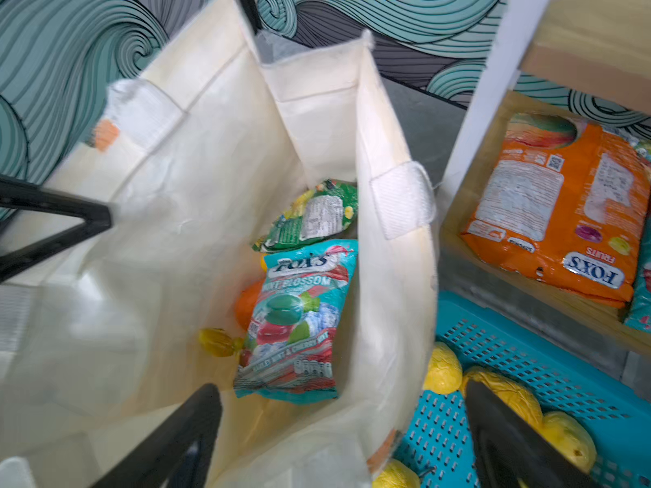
Give me the range from the camera to the teal packet at (x=293, y=321). In centimetres, please. Format: JSON
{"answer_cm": 27.7}

Tell me how far into the scene the green-yellow packet at (x=310, y=216) sits, measured from the camera. In centimetres, please. Format: JSON
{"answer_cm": 32.4}

What distance is there between the green-yellow packet at (x=310, y=216) and the teal packet at (x=293, y=321)? In centimetres, please. Format: JSON
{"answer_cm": 11.5}

What's the camera's distance to the spot at pixel (x=287, y=95)? In centimetres, please. Format: JSON
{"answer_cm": 21.1}

Depth of the spot at pixel (x=211, y=257) from the viewer? In centimetres, please. Format: JSON
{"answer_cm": 29.9}

How far does the spot at pixel (x=244, y=168) lie from the point of view of this shot? In centimetres, please. Format: JSON
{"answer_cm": 26.7}

Would you say the spot at pixel (x=281, y=321) lies more than 50 centimeters from where the camera is? Format: JSON
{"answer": false}

Which would the camera see as farther away: the spot at pixel (x=142, y=135) or the spot at pixel (x=496, y=197)? Format: JSON
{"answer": "spot at pixel (x=496, y=197)"}

